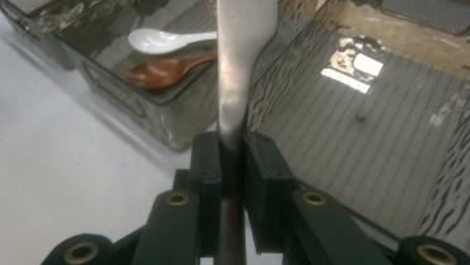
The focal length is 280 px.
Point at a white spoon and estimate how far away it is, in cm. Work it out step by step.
Location: (153, 42)
Edge pixels: (129, 42), (199, 42)
Apparent size = 199 - 129 = 70 px
Physical size ≈ 8.1 cm
Distance = focal length * physical size / apparent size = 280 * 8.1 / 70 = 32.4 cm
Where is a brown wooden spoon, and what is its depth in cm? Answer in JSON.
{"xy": [154, 74], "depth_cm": 29.1}
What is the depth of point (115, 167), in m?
0.263
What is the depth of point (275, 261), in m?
0.208
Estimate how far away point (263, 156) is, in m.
0.082
